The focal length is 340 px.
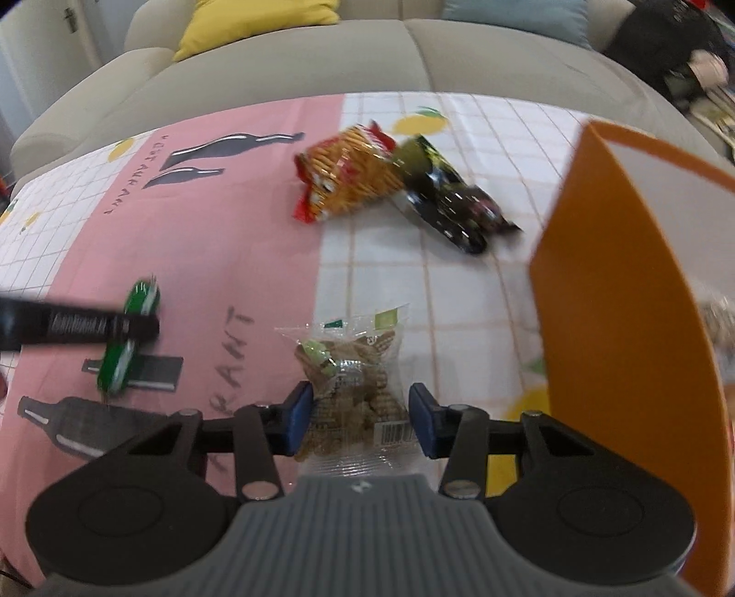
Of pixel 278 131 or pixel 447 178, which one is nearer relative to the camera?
pixel 447 178

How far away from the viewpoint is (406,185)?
0.221 metres

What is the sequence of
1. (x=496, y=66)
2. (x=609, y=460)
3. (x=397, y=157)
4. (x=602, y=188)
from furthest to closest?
(x=496, y=66) → (x=397, y=157) → (x=602, y=188) → (x=609, y=460)

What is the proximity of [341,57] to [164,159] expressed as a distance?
361 millimetres

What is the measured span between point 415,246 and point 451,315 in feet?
0.198

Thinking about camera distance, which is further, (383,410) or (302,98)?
(302,98)

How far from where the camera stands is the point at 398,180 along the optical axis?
23.4cm

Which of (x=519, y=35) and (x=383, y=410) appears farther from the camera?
(x=519, y=35)

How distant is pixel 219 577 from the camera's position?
0.110 ft

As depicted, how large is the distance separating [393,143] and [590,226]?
0.536ft

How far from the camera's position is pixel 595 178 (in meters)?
0.124

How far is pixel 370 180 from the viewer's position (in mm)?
236

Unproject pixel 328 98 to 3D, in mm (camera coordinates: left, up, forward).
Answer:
(45, 279, 392)

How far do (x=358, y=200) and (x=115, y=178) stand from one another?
350mm

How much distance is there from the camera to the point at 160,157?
1.151 ft

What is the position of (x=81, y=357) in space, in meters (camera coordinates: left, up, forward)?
(0.223, -0.037, 0.204)

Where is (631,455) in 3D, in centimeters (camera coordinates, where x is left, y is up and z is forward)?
(-9.9, -5.4, 8.9)

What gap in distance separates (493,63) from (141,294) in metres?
0.638

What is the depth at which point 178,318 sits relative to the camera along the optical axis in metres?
0.217

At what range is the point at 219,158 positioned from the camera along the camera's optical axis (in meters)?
0.326

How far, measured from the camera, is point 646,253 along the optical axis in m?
0.093

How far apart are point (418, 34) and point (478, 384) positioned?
0.797m

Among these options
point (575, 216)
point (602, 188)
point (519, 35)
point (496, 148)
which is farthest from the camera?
point (519, 35)
